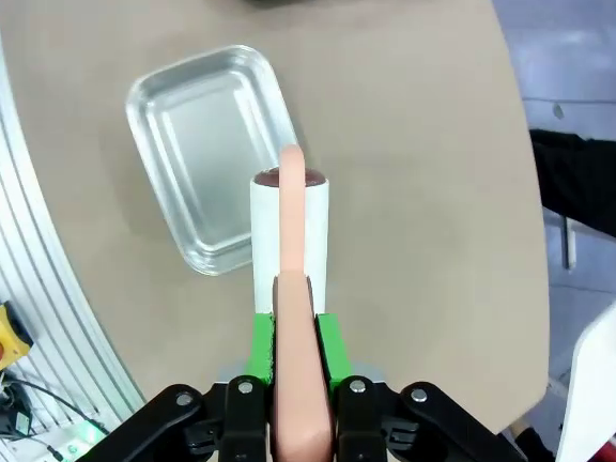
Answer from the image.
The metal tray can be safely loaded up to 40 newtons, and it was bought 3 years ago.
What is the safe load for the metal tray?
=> The metal tray's safe load is 40 newtons.
is the point @ (290, 237) further away than 9 centimeters from cam
(yes/no)
=> Yes
The steel pan @ (213, 152) is how far from the camera? Give it in centimetres. Answer in a sentence.
=> As far as I can tell, the steel pan @ (213, 152) is 36.8 centimeters from the camera.
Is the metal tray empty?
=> Yes, it's empty.
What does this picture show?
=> A gripper with green-tipped jaws is at a white cylinder over a beige table, with a shiny metal tray next to it.
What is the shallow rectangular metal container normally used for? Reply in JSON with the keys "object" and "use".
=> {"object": "metal tray", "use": "holding, serving or baking food"}
how far away is the spot at pixel (162, 427) from the camera in this shot
Give it in centimetres. Answer in a sentence.
=> The estimated depth of the spot at pixel (162, 427) from the camera is 8.9 centimeters.
The point @ (290, 237) from the steel pan @ (213, 152), distance? Give it in centimetres. Answer in a sentence.
=> A string stretched from the point @ (290, 237) to the steel pan @ (213, 152) would measure 21.8 centimeters.
